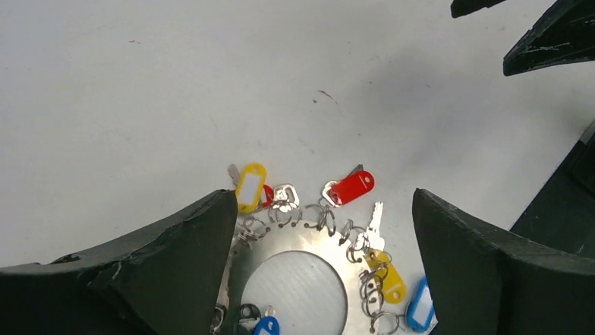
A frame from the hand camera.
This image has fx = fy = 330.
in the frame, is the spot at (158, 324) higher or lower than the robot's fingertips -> In the frame, the spot at (158, 324) appears lower than the robot's fingertips.
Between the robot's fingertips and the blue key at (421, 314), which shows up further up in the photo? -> In the photo, the robot's fingertips appear further up.
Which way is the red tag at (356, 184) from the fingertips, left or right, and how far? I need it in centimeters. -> 3.0 cm to the right, approximately.
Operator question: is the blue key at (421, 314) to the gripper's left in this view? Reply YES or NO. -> NO.
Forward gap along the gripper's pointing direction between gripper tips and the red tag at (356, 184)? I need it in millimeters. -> 102 mm more.
